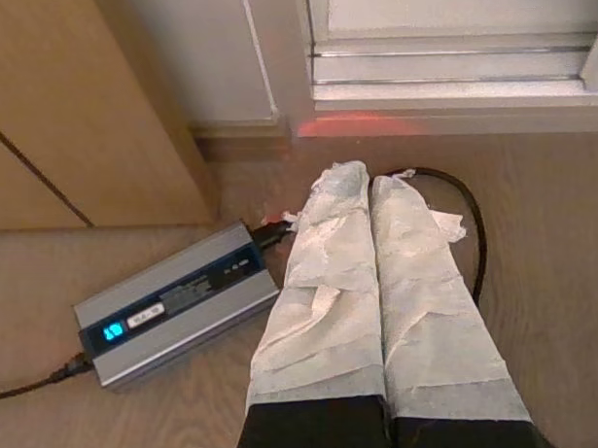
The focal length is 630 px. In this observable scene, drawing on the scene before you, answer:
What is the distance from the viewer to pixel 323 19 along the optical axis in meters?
0.80

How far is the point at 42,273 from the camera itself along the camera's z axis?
0.81 meters

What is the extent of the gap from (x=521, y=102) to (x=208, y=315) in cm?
45.6

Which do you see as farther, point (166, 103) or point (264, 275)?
point (264, 275)

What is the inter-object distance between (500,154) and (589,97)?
125mm

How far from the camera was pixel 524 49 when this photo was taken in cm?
78.9

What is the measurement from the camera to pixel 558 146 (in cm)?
81.1

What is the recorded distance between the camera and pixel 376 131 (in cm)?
83.6

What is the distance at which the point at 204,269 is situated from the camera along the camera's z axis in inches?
29.04

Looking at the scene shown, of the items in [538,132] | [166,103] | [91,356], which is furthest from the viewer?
[538,132]

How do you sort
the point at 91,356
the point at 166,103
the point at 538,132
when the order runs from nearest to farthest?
the point at 166,103
the point at 91,356
the point at 538,132

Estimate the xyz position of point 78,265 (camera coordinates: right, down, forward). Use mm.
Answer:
(-283, 53, 811)

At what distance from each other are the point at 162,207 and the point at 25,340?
24.1 centimetres

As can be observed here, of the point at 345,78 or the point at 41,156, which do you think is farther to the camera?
the point at 345,78

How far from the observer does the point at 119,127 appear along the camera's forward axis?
0.59 metres

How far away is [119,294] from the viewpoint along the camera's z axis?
2.405 feet

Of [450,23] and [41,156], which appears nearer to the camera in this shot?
[41,156]

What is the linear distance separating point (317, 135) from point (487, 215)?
0.24 m

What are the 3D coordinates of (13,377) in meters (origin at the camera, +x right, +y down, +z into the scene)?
(-0.345, 0.185, 0.763)

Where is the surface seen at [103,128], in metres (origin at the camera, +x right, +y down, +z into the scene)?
(-0.184, -0.090, 0.593)

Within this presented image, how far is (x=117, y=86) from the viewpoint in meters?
0.53

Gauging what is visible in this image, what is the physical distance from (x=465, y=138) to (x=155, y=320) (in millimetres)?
456

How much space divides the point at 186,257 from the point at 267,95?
217 millimetres
